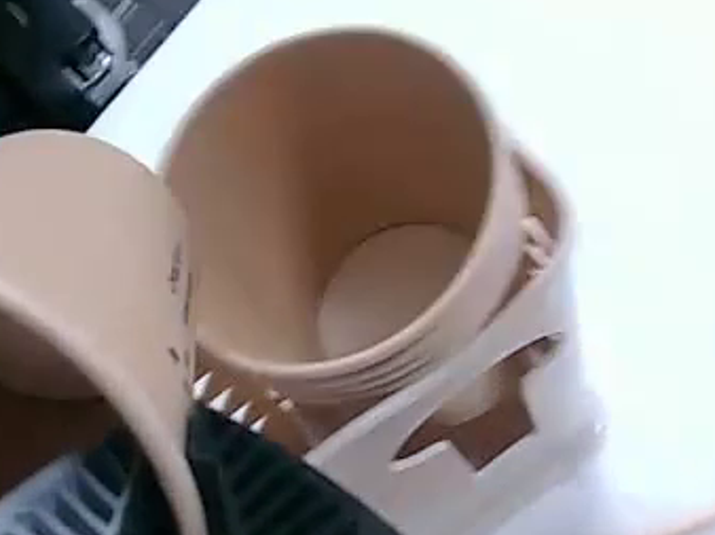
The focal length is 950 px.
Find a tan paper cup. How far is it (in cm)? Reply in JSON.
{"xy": [345, 180], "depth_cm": 23.5}
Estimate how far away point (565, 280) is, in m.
0.198
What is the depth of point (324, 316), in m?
0.248
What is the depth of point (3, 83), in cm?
54.0
